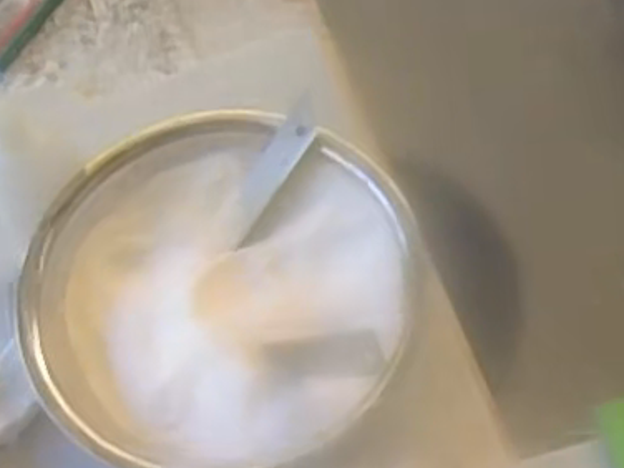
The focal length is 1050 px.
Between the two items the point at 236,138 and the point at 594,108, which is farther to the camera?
the point at 594,108

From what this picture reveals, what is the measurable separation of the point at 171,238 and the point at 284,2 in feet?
0.54

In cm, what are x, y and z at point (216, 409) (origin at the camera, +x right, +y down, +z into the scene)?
(-3.5, 6.4, 38.5)

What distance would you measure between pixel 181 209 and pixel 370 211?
0.08 metres

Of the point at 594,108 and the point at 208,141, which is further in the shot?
the point at 594,108

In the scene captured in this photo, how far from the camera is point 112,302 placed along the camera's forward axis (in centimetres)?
41.3

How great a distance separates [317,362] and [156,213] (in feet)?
0.32

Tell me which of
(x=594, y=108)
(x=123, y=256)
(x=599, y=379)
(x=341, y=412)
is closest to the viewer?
(x=341, y=412)

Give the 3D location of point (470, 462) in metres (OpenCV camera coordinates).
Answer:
(0.059, 0.084, 0.389)

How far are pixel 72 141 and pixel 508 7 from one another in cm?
124.9

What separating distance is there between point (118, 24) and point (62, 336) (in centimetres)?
18.6

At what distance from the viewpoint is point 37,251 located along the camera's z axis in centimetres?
41.0

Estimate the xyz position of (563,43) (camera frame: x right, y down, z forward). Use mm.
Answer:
(381, -288, 1569)

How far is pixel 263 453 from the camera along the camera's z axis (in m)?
0.38

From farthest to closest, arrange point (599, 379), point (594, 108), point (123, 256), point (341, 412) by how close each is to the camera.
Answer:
1. point (594, 108)
2. point (599, 379)
3. point (123, 256)
4. point (341, 412)

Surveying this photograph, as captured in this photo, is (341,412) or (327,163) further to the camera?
(327,163)

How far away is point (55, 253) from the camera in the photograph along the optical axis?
417mm

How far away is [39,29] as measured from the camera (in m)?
0.52

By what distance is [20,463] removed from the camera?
408 millimetres

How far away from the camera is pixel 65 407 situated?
382 mm

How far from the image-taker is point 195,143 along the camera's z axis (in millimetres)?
446

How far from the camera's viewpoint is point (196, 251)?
426mm

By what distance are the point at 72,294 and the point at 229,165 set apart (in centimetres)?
8.4
